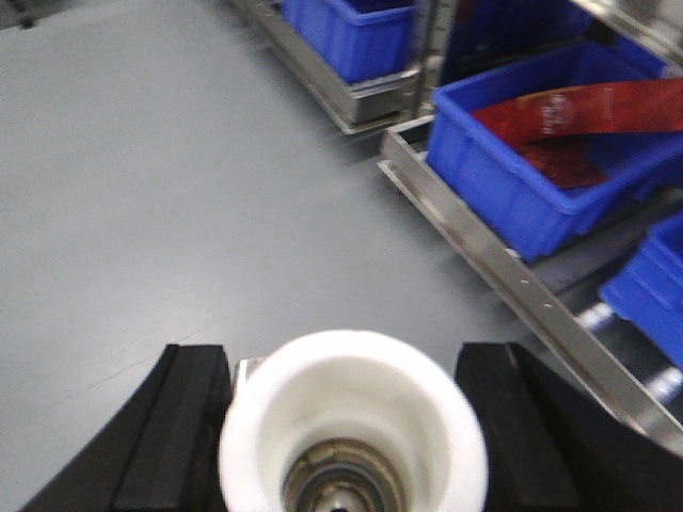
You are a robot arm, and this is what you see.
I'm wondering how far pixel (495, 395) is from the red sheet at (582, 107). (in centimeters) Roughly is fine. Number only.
115

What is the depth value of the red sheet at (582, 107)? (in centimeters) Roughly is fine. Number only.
111

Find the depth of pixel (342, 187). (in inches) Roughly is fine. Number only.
61

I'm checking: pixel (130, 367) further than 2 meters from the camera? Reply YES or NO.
NO

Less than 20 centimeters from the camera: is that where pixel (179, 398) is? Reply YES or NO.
YES

